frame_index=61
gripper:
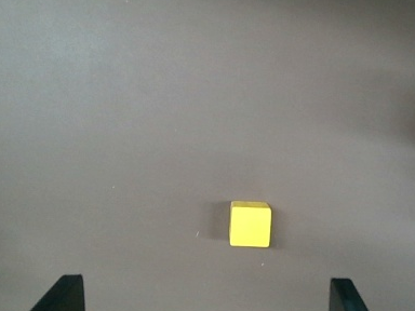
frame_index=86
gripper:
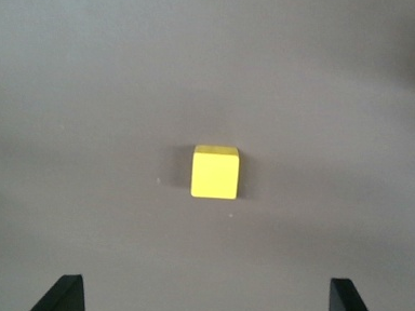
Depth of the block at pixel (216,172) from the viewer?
45.9 cm
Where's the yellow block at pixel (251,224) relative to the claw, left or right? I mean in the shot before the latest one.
right
